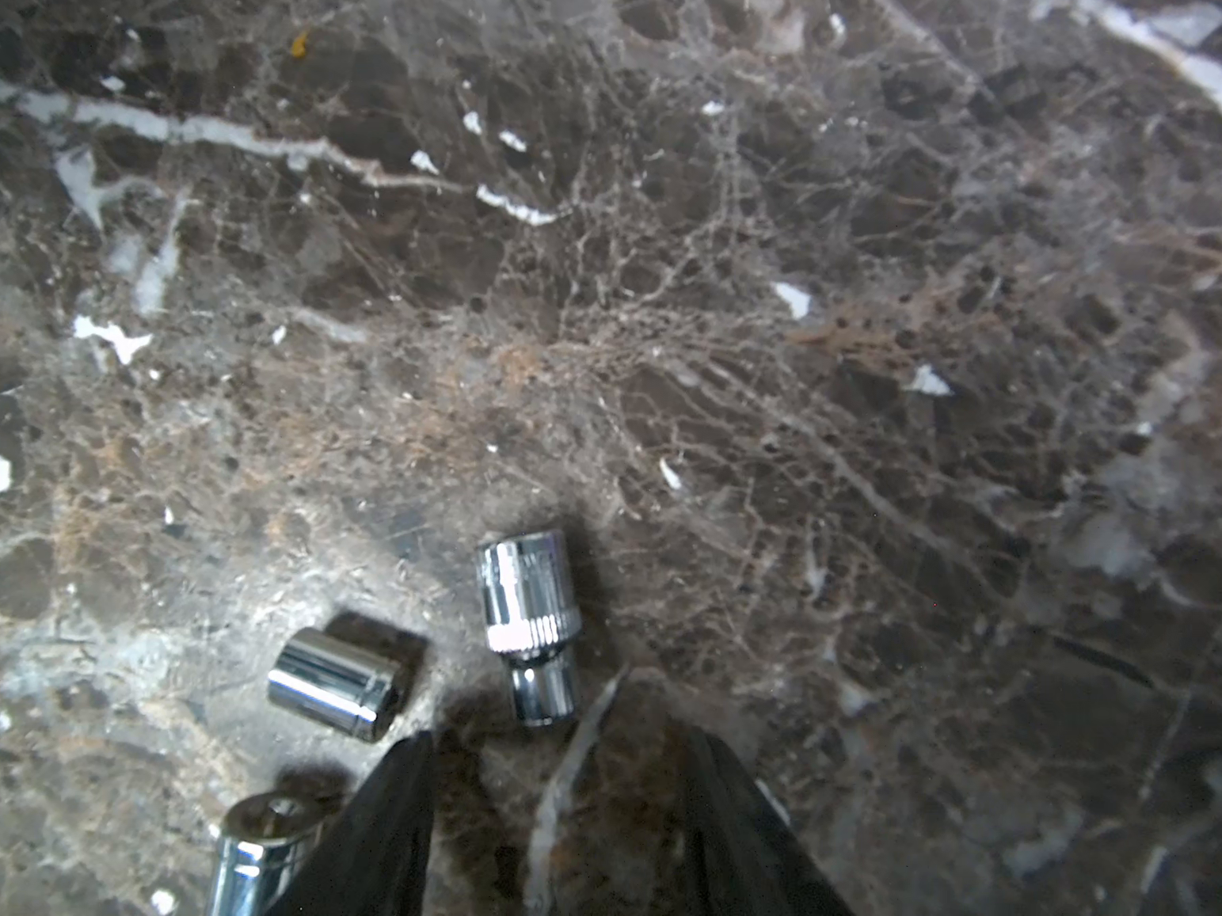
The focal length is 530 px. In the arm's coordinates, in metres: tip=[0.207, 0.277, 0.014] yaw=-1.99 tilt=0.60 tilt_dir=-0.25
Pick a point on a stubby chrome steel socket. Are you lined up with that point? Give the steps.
Stubby chrome steel socket: at (530, 615)
Where the gripper would land if lowered straight down: (557, 746)
Offset right in the image ≈ -0.004 m
Offset up in the image ≈ 0.024 m
Image right, in the arm's axes = (cos(yaw), sin(yaw)) = (cos(-1.99), sin(-1.99)) = (-0.407, -0.913)
Image up, in the arm's axes = (-sin(yaw), cos(yaw)) = (0.913, -0.407)
Move = offset right × image right + offset up × image up = -0.004 × (-0.407, -0.913) + 0.024 × (0.913, -0.407) = (0.024, -0.006) m
Target = tip + move = (0.207, 0.277) + (0.024, -0.006) = (0.231, 0.271) m
Distance to move = √(0.024² + (-0.006)²) = 0.025 m
Lined up (within 0.02 m)? 0.025 ≥ 0.02, so no
